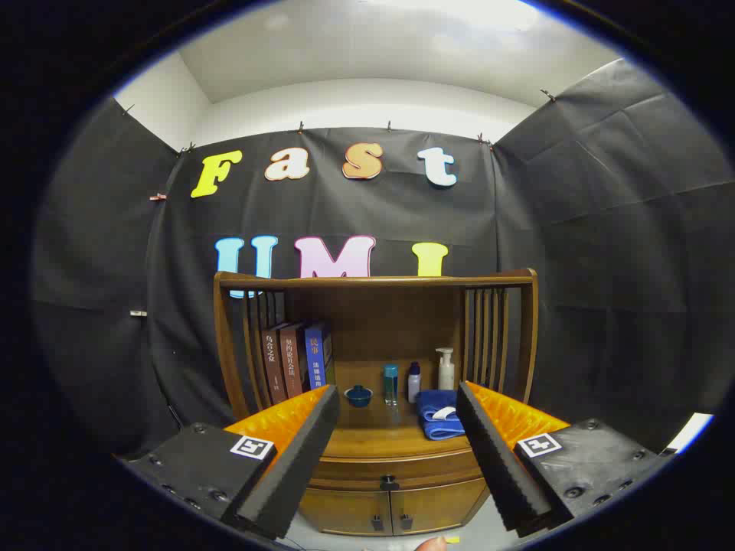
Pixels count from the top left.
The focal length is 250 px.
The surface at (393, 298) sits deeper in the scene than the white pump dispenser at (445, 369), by 11.7 centimeters.
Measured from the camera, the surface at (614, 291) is 51.9 centimeters away.
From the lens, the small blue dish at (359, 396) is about 58.2 centimeters away.
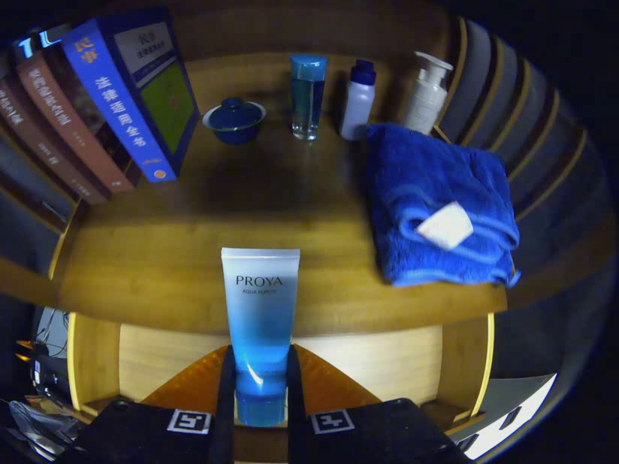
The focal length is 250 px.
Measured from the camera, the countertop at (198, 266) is 21.3 centimeters away.
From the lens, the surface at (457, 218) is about 17.8 centimeters away.
